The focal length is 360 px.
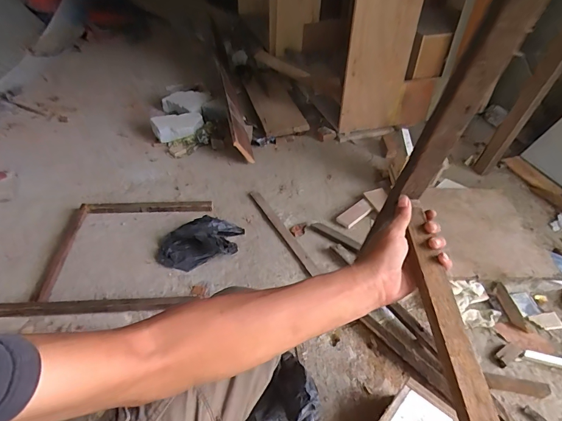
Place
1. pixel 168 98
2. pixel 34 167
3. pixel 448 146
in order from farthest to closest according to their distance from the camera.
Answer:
1. pixel 168 98
2. pixel 34 167
3. pixel 448 146

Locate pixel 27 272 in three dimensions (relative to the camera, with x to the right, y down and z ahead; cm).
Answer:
(-71.3, 17.6, 102.8)

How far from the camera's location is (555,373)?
83.2cm

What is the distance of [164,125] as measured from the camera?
147.6cm

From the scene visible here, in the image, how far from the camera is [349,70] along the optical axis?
4.590 ft

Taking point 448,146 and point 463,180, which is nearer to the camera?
point 448,146

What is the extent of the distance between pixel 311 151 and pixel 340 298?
1093 mm

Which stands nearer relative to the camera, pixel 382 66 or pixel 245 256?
pixel 245 256

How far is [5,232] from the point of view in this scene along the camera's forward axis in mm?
1109

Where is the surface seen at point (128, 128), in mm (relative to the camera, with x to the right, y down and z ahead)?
(-651, -349, 1554)

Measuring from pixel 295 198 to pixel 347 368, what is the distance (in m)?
0.583

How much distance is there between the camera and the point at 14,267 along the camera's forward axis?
1.044 meters

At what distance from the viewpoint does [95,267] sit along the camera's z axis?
1003mm

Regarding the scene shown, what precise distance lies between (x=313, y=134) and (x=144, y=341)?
1.287 m

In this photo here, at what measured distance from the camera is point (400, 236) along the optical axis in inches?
16.87

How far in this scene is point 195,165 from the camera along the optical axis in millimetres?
1394

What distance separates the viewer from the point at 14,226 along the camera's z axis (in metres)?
1.122

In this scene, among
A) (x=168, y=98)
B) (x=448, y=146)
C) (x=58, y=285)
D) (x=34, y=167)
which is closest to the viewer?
(x=448, y=146)

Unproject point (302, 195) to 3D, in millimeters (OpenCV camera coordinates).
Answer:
(75, -52, 1273)

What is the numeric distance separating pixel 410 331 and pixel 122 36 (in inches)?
92.89

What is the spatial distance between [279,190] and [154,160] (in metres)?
0.508

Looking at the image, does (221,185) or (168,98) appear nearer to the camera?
(221,185)

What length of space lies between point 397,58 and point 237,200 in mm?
822
